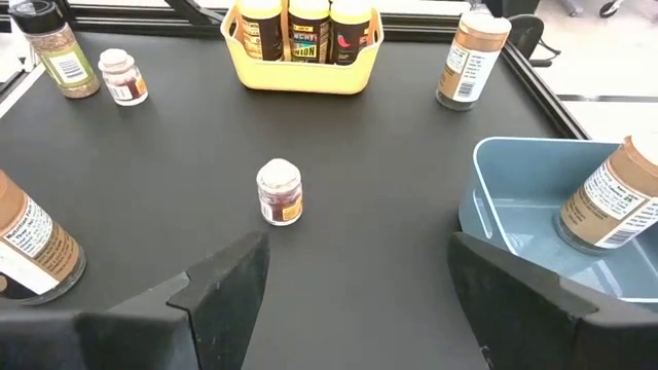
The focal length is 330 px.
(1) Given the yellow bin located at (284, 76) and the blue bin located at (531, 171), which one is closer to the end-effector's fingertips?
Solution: The blue bin
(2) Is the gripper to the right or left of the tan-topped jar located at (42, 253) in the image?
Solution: Right
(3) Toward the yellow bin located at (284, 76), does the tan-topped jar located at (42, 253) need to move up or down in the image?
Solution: Up
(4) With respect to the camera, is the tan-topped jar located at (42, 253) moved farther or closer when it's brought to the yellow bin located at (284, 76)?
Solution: Farther
